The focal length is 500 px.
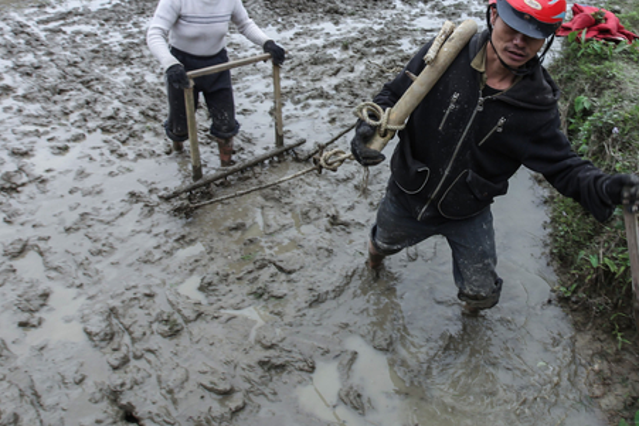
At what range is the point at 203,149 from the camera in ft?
16.5

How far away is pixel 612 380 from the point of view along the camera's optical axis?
268 centimetres

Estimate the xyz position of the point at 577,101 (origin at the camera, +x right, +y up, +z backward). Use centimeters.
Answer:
(226, 98, -420)

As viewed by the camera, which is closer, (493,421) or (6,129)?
(493,421)

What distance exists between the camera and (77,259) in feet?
12.1

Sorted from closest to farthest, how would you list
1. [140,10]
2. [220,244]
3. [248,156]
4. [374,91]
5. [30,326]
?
[30,326], [220,244], [248,156], [374,91], [140,10]

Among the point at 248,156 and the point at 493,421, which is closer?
the point at 493,421

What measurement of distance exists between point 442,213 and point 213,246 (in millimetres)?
1939

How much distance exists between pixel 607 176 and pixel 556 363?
1.29 metres

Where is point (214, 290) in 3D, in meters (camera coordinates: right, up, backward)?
(-0.68, -0.51, -3.42)

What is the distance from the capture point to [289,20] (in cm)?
854

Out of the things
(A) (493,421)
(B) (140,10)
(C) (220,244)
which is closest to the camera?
(A) (493,421)

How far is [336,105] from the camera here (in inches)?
223

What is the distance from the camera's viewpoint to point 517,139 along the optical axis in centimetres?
215

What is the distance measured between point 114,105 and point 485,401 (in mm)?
5075

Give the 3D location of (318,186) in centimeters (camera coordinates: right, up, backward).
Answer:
(-1, 25, -449)

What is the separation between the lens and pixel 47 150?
5030mm

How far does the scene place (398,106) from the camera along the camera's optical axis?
228cm

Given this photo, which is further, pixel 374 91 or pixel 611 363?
pixel 374 91

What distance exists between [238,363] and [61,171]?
9.41 ft

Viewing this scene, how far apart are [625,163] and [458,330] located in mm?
1578

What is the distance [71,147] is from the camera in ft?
16.7

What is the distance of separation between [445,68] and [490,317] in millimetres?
1641
